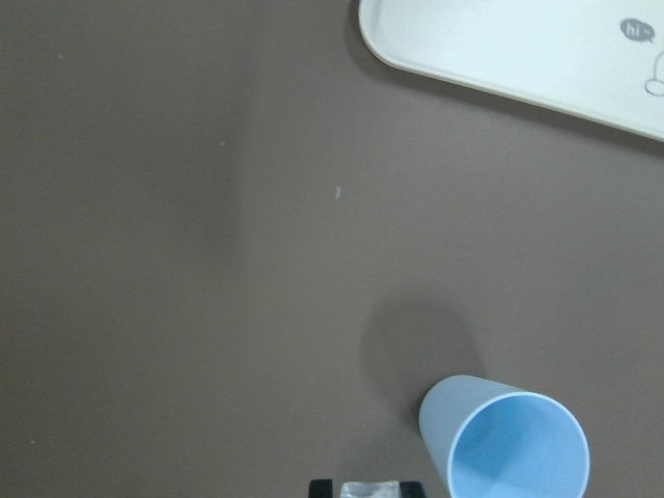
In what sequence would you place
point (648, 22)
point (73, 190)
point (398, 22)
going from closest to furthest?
point (73, 190) → point (398, 22) → point (648, 22)

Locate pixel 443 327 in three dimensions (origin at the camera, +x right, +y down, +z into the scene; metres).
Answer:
(0.075, 0.051, 0.325)

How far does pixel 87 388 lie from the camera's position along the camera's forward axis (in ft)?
0.961

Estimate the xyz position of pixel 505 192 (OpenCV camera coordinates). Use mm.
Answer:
(119, -41, 333)

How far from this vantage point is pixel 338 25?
0.320 metres

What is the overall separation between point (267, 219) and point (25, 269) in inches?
5.82

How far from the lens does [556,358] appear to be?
0.335 metres

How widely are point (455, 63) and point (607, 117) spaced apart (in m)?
0.115

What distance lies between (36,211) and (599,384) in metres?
0.388

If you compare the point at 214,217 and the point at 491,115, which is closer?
the point at 214,217

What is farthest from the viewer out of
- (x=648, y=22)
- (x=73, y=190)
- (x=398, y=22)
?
(x=648, y=22)

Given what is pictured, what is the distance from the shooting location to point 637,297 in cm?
34.4

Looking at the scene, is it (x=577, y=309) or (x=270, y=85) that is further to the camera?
(x=577, y=309)

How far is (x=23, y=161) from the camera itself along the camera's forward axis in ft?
0.956

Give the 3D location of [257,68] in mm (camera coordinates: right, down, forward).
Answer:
(-48, -118, 312)

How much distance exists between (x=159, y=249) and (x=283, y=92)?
0.420 ft

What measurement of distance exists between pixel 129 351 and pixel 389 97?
234mm

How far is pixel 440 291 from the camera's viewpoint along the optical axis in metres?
0.325

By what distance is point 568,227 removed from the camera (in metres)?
0.338

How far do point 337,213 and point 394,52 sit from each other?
11.4 centimetres

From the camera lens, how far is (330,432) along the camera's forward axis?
1.026 feet

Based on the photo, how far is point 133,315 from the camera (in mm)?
298

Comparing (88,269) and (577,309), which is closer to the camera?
(88,269)
